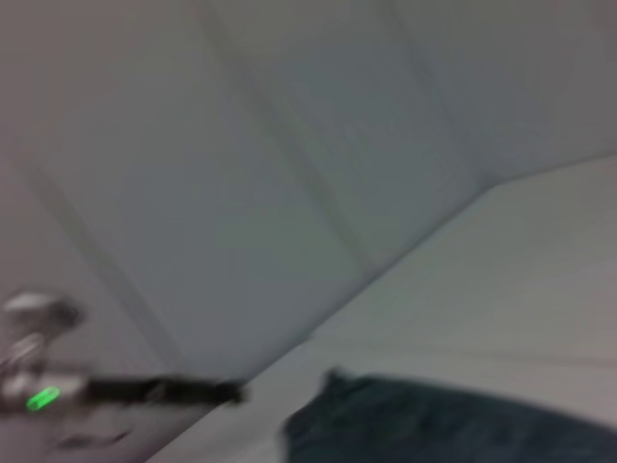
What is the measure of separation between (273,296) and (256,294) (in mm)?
30

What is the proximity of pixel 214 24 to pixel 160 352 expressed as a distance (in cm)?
51.5

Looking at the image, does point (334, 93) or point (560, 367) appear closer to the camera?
point (560, 367)

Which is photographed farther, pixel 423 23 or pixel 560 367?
pixel 423 23

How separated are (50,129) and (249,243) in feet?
1.10

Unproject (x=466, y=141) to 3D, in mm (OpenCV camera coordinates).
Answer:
(284, -173, 1101)

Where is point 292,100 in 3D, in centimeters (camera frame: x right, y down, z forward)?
(-3.7, -22.4, 98.7)

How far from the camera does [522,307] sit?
0.68 m

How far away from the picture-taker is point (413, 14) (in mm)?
1024

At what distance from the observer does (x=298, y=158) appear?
996mm

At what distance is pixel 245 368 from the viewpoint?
3.091 feet

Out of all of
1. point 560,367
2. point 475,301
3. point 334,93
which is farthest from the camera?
point 334,93

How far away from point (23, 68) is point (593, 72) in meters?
0.82

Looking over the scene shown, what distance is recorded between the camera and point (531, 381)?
1.767 ft

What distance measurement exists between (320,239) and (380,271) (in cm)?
13.4

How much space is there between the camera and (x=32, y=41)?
81.1 cm

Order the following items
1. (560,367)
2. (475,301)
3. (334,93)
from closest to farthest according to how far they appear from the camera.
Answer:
(560,367), (475,301), (334,93)

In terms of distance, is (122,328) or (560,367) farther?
(122,328)

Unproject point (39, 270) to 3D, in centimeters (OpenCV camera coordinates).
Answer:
(-37.6, 5.1, 80.5)

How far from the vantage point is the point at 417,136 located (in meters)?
1.09

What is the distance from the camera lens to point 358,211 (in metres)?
1.04

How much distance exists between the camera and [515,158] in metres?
1.06

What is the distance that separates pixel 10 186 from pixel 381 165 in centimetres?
59.8
